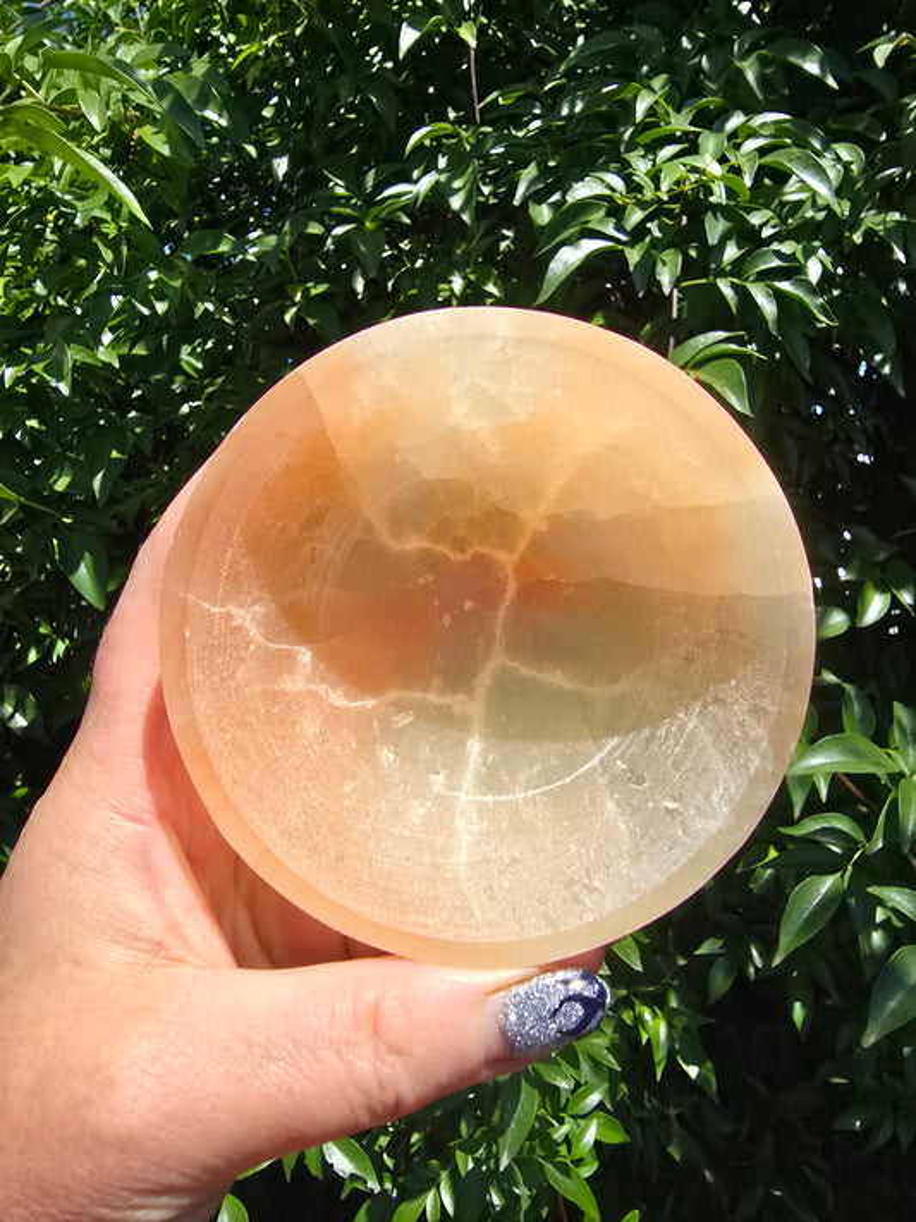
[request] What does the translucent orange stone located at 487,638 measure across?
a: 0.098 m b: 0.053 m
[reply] a
